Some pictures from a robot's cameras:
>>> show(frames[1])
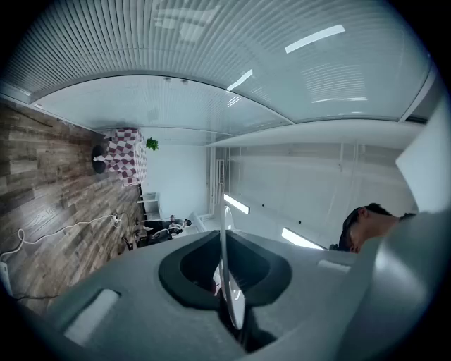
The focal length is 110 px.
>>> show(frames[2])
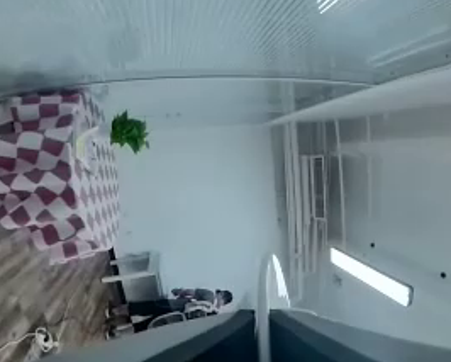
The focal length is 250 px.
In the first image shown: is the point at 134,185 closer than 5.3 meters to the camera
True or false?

true

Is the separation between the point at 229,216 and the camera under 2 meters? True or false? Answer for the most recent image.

false

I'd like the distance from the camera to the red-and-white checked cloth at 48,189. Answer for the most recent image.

0.89 meters from the camera.

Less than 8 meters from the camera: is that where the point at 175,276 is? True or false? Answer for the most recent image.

true

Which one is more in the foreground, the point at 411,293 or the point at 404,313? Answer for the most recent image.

Should be the point at 411,293.

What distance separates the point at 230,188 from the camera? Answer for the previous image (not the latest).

4.30 meters, roughly.

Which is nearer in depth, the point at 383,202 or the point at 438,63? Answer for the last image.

The nearer one is the point at 438,63.

